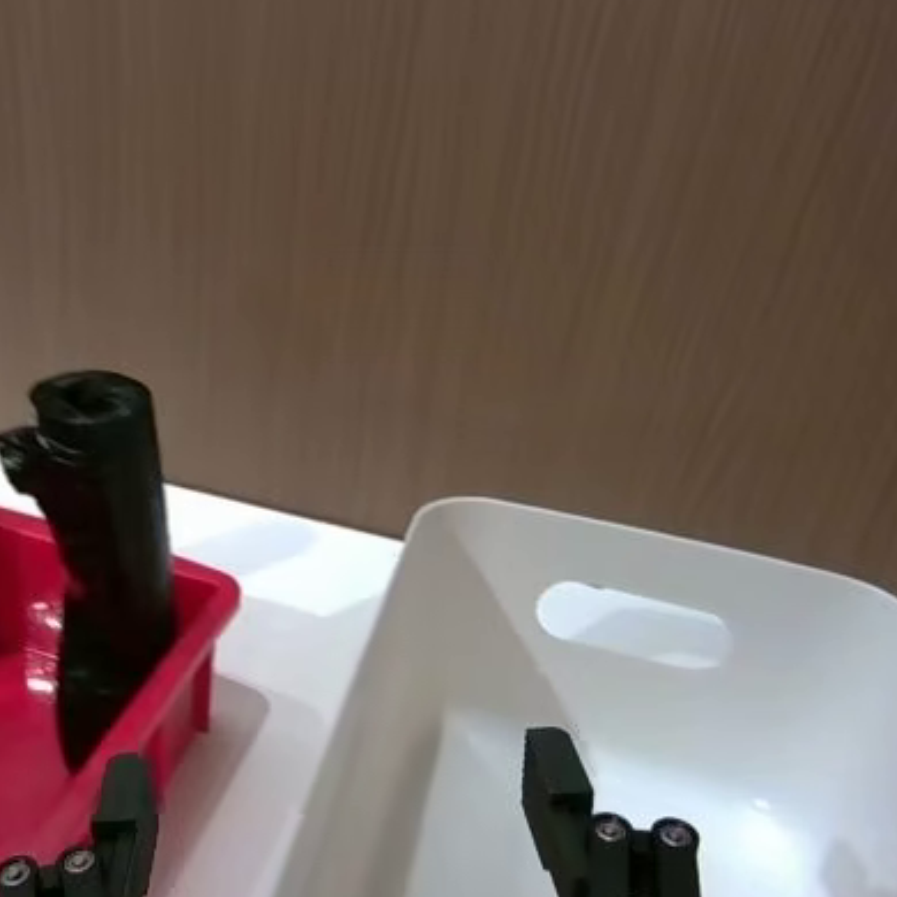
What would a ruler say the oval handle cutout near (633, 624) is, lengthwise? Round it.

Roughly 8 centimeters.

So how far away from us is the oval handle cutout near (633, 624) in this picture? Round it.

Roughly 37 centimeters.

